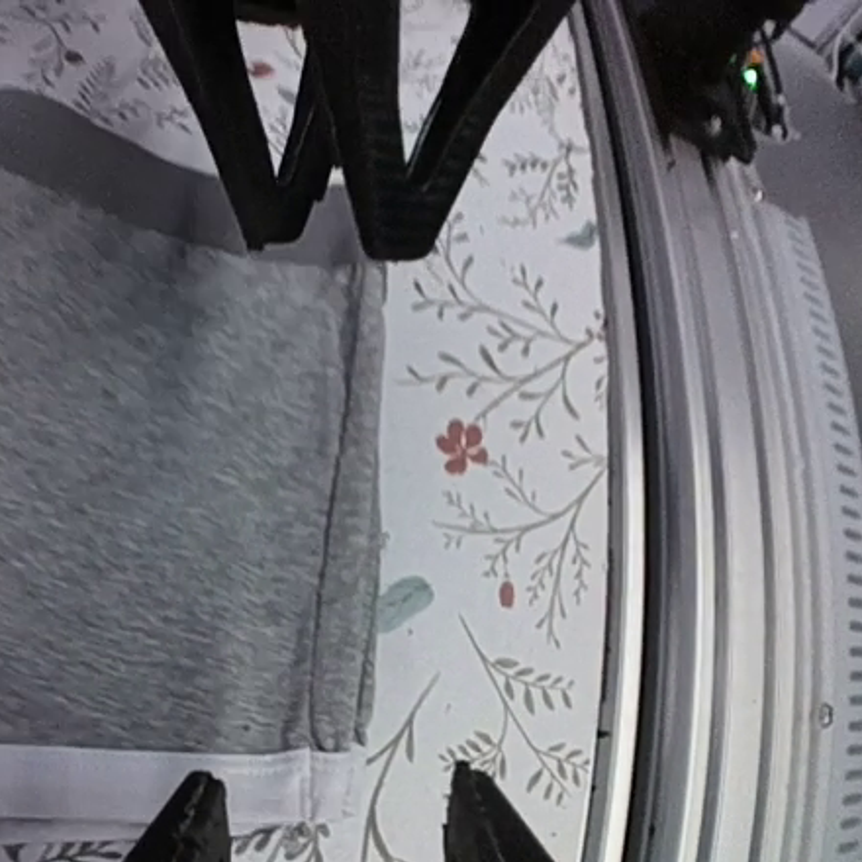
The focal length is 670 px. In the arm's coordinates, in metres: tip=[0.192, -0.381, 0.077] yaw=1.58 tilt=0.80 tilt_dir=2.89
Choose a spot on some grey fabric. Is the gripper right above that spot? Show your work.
Grey fabric: pixel (59, 508)
Where the gripper would land: (263, 747)
Offset right in the picture ≈ -0.058 m
Offset up in the picture ≈ 0.062 m
Picture right, in the arm's axes = (cos(yaw), sin(yaw)) = (cos(1.58), sin(1.58)) = (-0.009, 1.000)
Picture up, in the arm's axes = (-sin(yaw), cos(yaw)) = (-1.000, -0.009)
Move = offset right × picture right + offset up × picture up = -0.058 × (-0.009, 1.000) + 0.062 × (-1.000, -0.009) = (-0.061, -0.059) m
Goal = tip + move = (0.192, -0.381) + (-0.061, -0.059) = (0.131, -0.440) m
Distance to move = √((-0.061)² + (-0.059)²) = 0.085 m
Lined up (within 0.02 m)? 0.085 ≥ 0.02, so no
